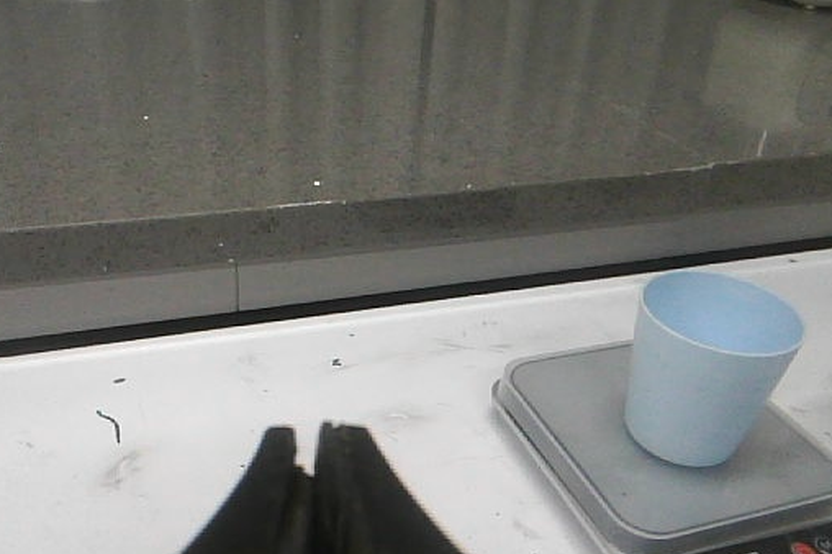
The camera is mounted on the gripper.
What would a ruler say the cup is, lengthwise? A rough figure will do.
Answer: Around 10 centimetres
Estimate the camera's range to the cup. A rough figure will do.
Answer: Around 37 centimetres
